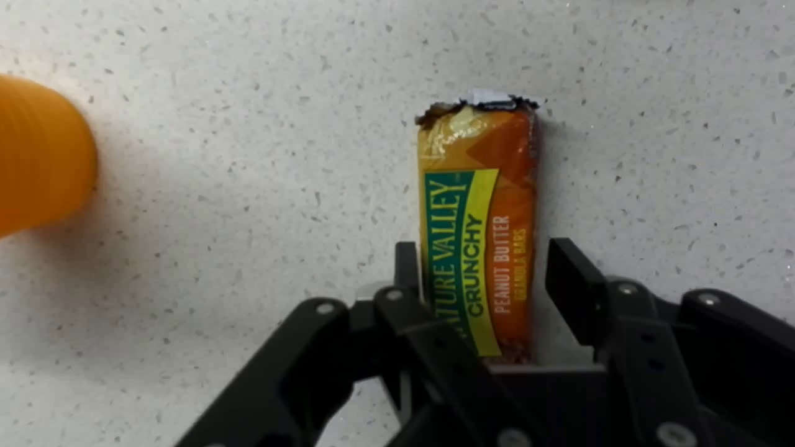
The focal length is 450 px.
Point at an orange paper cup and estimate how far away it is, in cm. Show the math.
Pixel: (40, 156)
Opposite edges: (49, 88), (49, 224)
Span in the image = 224 − 88 = 136 px
True span ≈ 5.2 cm
Distance = focal length × true span / span in the image = 450 × 5.2 / 136 = 17.2 cm
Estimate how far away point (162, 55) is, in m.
0.176
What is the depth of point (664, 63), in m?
0.163
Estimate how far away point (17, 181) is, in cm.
14.8
